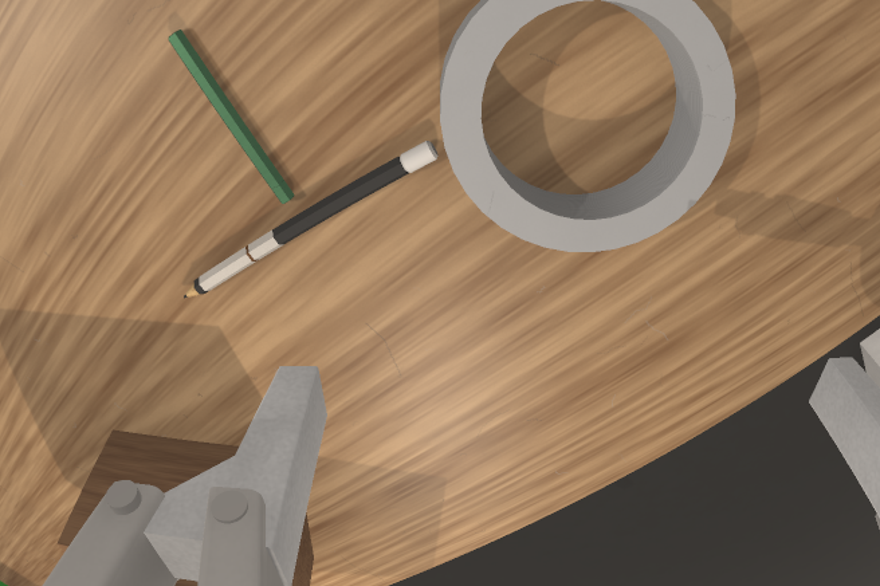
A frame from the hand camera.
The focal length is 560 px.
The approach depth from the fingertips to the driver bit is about 4.9 in.
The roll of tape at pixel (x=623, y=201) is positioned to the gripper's right.
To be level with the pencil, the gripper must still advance 4.9 in.
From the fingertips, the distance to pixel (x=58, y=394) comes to 12.1 in.
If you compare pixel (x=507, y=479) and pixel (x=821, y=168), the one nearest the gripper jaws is pixel (x=821, y=168).
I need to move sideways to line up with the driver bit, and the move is 4.1 in to the left.
